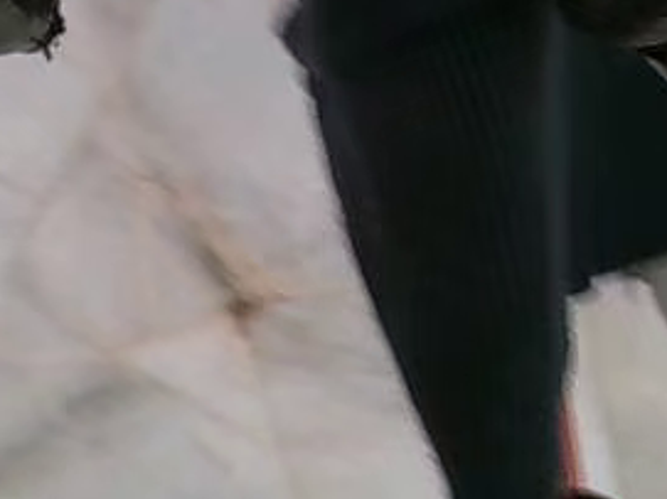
[request] Please report the distance between the lens and the surface at (495, 281).
[reply] 12.0 centimetres
[request] Range to the surface at (163, 72)?
[reply] 87.6 centimetres
[request] From this vantage point, how far off is the surface at (249, 310)?
[reply] 97.3 centimetres
[request] Please tell me the depth of the surface at (153, 173) as seen from the camera.
[reply] 91.6 centimetres
[request] Judging by depth only, is the surface at (313, 374) nearer to the viewer than the surface at (530, 97)?
[reply] no
[request] What's the range from the camera to the surface at (230, 303)?
[reply] 97.1 centimetres
[request] How far do you reckon the surface at (313, 374) is from the surface at (249, 310)?
[reply] 9.3 centimetres
